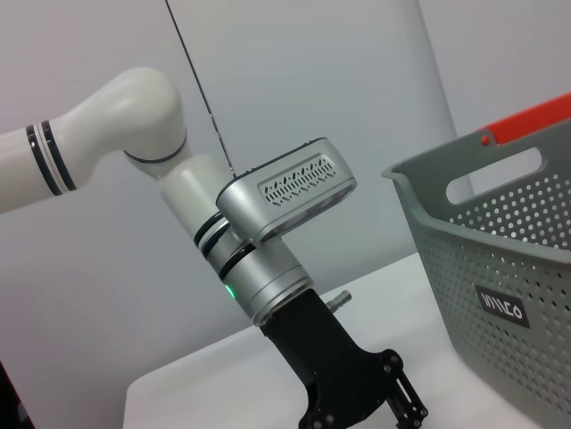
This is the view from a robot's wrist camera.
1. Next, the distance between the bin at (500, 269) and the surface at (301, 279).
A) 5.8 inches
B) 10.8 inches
A
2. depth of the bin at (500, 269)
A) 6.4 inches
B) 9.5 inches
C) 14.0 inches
C
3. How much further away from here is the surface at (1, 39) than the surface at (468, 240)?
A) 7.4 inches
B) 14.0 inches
B
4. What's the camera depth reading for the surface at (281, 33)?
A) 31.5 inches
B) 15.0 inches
A
